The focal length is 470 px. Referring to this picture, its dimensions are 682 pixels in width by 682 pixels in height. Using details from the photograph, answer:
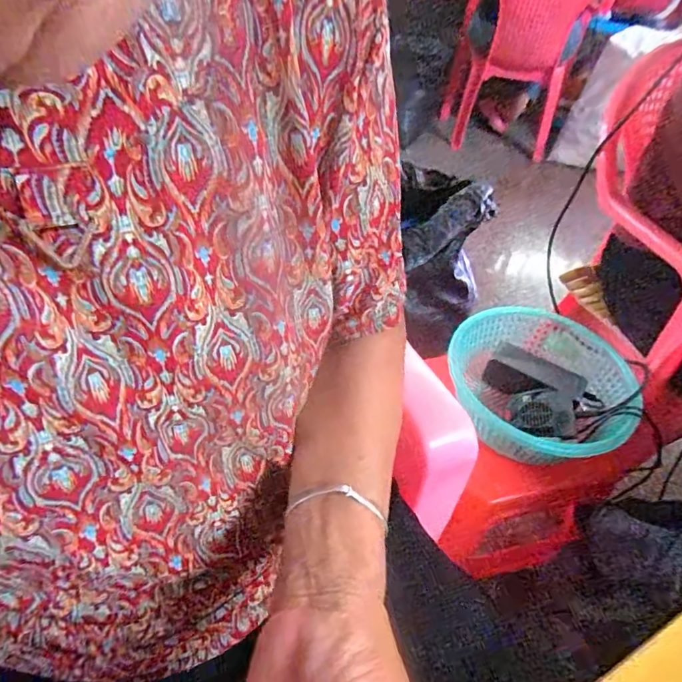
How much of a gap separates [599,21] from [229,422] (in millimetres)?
2355

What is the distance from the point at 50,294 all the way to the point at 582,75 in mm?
2441

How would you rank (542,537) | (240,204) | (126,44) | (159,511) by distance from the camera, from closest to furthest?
(126,44), (240,204), (159,511), (542,537)

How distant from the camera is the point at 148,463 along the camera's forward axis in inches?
9.02

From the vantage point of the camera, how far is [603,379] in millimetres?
640

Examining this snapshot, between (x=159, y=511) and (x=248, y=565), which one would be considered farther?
(x=248, y=565)

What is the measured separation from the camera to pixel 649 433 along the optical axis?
591mm

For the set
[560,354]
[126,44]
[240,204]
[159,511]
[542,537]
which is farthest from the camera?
[560,354]

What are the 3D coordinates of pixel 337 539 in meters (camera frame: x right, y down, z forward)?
(-0.002, 0.099, 0.237)

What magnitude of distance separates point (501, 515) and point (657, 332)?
1.081 feet

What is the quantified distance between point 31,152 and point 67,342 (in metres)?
0.074

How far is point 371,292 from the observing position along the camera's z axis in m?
0.299

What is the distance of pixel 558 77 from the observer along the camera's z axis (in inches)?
67.70

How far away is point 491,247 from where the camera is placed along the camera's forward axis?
4.926 ft

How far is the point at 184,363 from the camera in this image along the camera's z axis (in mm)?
218

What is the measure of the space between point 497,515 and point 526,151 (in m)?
1.760

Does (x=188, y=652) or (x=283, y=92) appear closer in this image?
(x=283, y=92)

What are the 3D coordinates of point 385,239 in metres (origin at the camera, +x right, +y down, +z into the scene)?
(0.027, -0.061, 0.286)

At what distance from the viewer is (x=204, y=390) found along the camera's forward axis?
0.230 metres

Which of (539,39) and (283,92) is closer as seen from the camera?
(283,92)

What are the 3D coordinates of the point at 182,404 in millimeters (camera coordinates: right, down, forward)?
(-77, 31, 232)

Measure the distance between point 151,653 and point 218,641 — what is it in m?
0.045

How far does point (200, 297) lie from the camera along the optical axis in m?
0.209
